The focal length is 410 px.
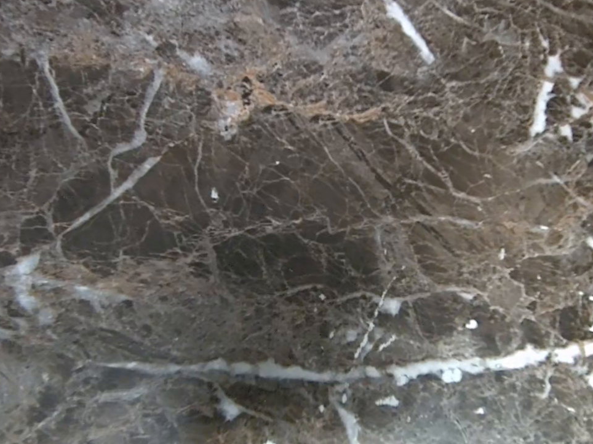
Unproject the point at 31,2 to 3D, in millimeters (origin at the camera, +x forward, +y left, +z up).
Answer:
(184, 105, 81)

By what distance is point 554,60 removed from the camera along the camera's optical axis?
184mm

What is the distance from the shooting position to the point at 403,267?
16.5 cm

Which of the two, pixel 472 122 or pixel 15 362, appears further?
pixel 472 122

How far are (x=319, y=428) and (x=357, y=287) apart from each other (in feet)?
0.173

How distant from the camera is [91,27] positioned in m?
0.182

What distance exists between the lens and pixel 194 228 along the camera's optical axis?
0.167 meters

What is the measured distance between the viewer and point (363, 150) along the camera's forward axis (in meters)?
0.174

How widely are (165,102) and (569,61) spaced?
0.590 feet

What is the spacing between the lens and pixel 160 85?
0.178m

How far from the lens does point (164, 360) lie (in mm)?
157

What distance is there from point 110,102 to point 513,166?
16.9 cm

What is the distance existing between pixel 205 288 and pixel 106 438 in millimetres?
60

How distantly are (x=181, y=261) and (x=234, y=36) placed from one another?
9.1 centimetres

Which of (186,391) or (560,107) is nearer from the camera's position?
(186,391)

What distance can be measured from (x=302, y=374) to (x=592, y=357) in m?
0.121

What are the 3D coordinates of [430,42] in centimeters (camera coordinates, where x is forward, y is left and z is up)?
(18.5, -6.0, 7.4)

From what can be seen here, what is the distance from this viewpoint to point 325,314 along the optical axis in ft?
0.528

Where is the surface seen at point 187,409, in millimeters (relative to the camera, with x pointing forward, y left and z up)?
(153, 40, -66)

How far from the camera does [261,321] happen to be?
0.525ft
